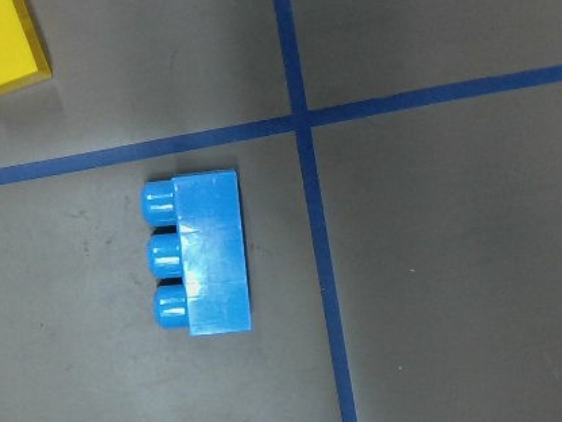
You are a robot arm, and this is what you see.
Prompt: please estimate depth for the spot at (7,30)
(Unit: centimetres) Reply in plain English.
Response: The depth is 33.3 centimeters.

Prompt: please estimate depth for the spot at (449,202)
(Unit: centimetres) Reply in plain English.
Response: The depth is 40.5 centimeters.

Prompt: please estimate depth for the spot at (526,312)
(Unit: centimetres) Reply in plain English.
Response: The depth is 41.9 centimeters.

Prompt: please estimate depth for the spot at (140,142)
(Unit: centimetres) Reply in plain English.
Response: The depth is 37.9 centimeters.

